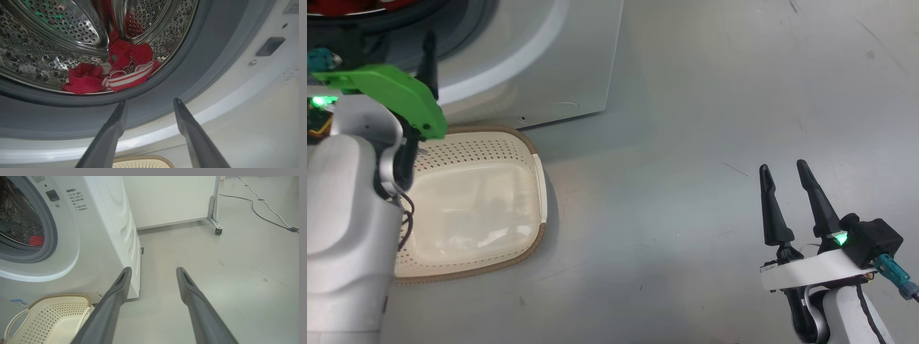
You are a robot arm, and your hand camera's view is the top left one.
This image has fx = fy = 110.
> Along the viewing direction, how far away is point [145, 137]? Answer in inches.
around 8.3 in
> I'm wondering how far point [140, 131] is from point [145, 137]. Answer in inches.
around 0.6 in
> I want to know how far point [153, 135] is from the camera. Answer in inches.
around 8.2 in
